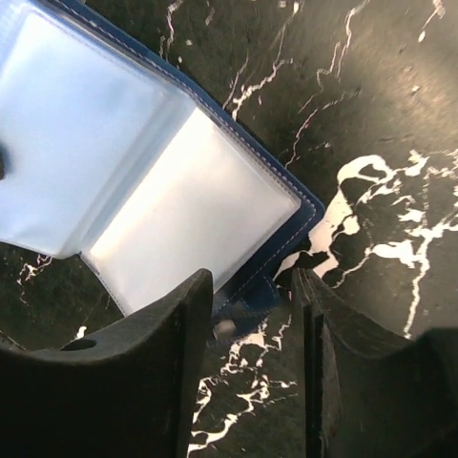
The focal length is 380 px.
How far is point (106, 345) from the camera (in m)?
0.072
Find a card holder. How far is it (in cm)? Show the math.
Position in the image: (132, 176)
Edges: (46, 253), (173, 67)
Size in pixels = sqrt((173 - 46)^2 + (253 - 67)^2) = 225 px
Actual size ≈ 10.1 cm
Depth = focal length * actual size / size in pixels = 380 * 10.1 / 225 = 17.1 cm
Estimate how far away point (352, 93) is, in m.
0.146
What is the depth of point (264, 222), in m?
0.161
